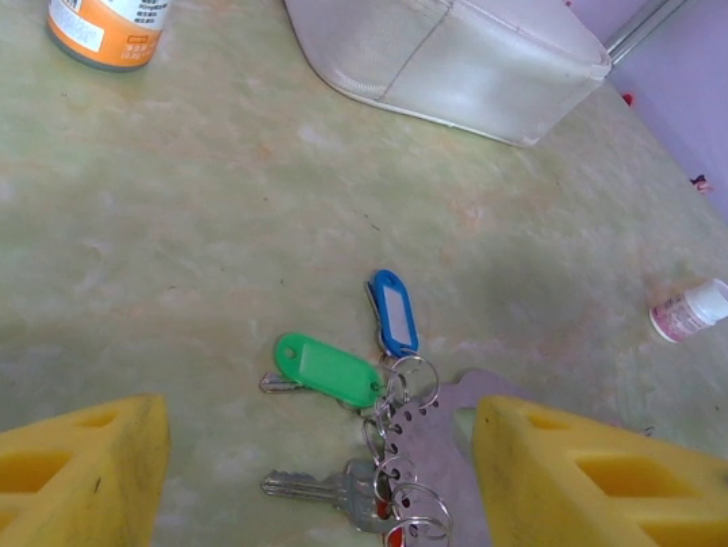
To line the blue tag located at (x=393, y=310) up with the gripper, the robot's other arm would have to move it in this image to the left.
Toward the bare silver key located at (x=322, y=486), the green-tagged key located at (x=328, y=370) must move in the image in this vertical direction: down.
